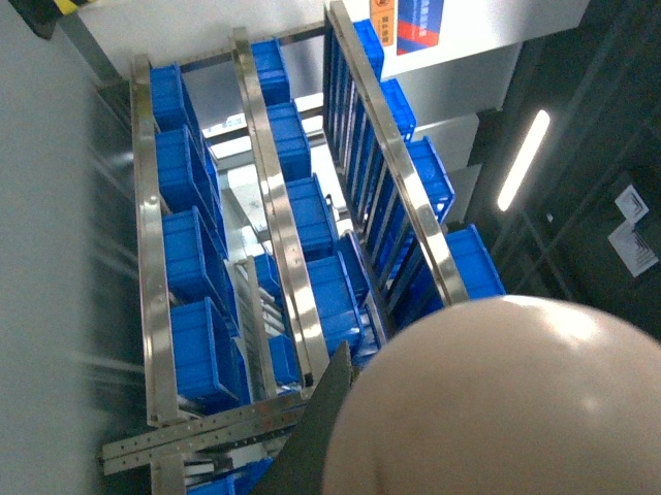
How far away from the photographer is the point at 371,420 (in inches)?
3.01

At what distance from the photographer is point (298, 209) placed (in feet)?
6.007

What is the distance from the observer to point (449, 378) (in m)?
0.073

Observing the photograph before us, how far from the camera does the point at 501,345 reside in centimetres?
7.4

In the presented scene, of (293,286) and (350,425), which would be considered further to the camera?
(293,286)

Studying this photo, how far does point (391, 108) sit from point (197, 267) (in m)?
1.223

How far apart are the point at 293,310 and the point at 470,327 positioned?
153.3 centimetres

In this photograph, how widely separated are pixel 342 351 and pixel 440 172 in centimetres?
186.0

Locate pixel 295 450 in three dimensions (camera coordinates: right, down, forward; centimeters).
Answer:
(-0.9, 3.9, 8.1)

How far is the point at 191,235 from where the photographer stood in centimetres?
181.2

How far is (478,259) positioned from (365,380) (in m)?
1.660

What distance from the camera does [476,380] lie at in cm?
7.1

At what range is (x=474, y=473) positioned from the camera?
6.2 centimetres

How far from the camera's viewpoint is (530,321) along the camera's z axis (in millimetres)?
77

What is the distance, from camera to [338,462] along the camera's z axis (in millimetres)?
76

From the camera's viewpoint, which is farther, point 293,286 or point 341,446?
point 293,286

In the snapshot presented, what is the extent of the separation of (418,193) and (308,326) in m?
0.704

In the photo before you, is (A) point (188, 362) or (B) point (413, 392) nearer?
(B) point (413, 392)

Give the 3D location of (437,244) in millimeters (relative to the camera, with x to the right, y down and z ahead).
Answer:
(373, -42, 1600)

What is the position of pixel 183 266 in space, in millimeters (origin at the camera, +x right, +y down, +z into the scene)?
(-659, 46, 1737)

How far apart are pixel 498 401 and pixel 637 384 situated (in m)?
0.022
